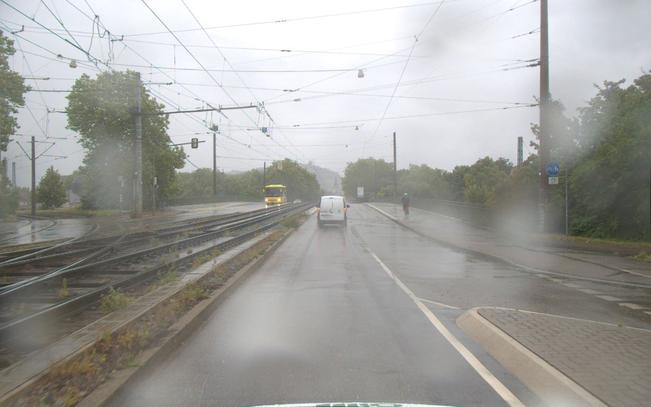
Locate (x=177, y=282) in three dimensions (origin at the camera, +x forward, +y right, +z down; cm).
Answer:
(913, -256, 130)

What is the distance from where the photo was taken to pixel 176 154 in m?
59.4

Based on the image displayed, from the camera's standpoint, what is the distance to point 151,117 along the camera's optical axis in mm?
57488

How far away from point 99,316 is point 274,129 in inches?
1167

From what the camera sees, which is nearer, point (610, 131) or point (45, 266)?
point (45, 266)

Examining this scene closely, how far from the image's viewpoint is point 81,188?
60.6 m

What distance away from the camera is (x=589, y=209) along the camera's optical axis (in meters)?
24.2

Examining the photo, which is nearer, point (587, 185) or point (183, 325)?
point (183, 325)

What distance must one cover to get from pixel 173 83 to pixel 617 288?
55.8 feet

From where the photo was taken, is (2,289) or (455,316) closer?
(455,316)

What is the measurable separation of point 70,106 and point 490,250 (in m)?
58.1

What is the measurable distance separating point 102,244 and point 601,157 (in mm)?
18774

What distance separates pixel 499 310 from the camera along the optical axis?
7210mm

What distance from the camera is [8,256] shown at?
13.7 m

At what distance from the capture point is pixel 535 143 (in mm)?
29820

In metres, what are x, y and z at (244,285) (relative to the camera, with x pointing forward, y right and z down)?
(10.15, -1.60, 1.50)

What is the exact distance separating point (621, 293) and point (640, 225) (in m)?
13.8

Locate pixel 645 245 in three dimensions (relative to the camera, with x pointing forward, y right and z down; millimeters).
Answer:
(19280, 11086, 1518)

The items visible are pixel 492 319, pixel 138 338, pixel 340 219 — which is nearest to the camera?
pixel 138 338

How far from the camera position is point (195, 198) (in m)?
78.2

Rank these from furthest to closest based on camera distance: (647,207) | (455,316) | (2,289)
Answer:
(647,207), (2,289), (455,316)

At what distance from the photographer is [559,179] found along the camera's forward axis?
2562cm

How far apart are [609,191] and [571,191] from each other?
316 centimetres
